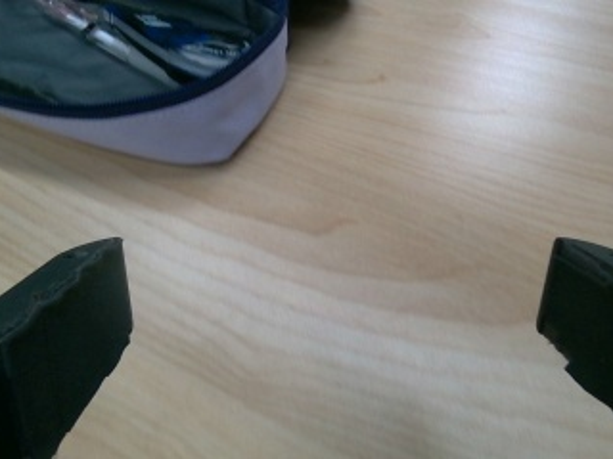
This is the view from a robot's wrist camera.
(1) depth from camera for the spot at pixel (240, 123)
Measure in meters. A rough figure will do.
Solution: 0.19 m.
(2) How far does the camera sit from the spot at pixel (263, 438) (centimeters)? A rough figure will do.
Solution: 14 cm.
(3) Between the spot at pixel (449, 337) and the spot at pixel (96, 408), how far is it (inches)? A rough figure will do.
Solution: 5 in.
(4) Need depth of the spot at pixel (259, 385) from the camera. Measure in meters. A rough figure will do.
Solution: 0.15 m.
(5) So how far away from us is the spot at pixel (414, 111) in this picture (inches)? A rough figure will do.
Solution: 8 in.
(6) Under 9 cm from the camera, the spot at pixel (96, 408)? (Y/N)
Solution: N.
